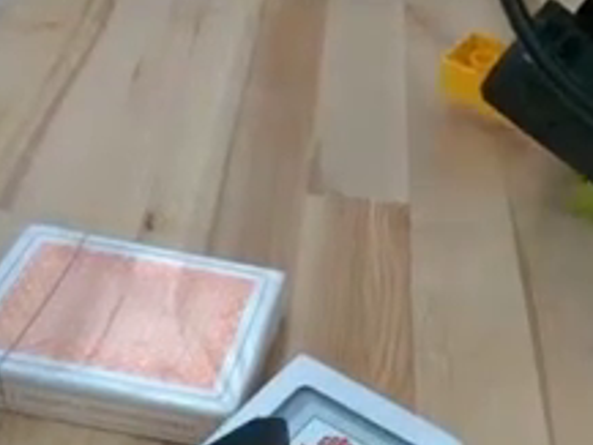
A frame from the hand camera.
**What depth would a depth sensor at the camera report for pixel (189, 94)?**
Close to 17.2 inches.

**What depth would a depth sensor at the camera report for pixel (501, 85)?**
Close to 11.6 inches.

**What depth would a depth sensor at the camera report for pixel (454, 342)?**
Close to 12.3 inches.

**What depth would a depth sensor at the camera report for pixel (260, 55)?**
Close to 18.5 inches.

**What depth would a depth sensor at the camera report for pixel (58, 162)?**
Close to 15.3 inches.

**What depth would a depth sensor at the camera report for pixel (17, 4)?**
Close to 19.6 inches.

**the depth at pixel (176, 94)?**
17.2 inches or so.

